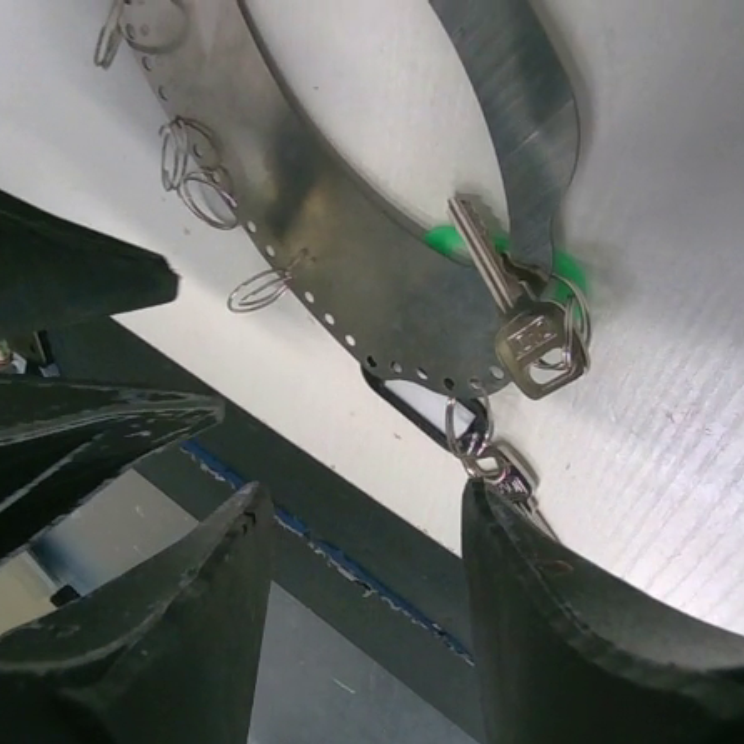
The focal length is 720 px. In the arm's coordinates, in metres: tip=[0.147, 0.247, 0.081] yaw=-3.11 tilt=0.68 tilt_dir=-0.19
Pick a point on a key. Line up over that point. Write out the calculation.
Key: pixel (536, 332)
Where the gripper would land: (504, 359)
Error right in the image ≈ 0.006 m
Error up in the image ≈ 0.011 m
Image right, in the arm's axes = (cos(yaw), sin(yaw)) = (cos(-3.11), sin(-3.11)) = (-1.000, -0.032)
Image up, in the arm's axes = (-sin(yaw), cos(yaw)) = (0.032, -1.000)
Move = error right × image right + error up × image up = 0.006 × (-1.000, -0.032) + 0.011 × (0.032, -1.000) = (-0.006, -0.011) m
New position = tip + move = (0.147, 0.247) + (-0.006, -0.011) = (0.141, 0.236) m
Distance to move = √((-0.006)² + (-0.011)²) = 0.013 m
Lined up already (within 0.02 m)? 0.013 < 0.02, so yes
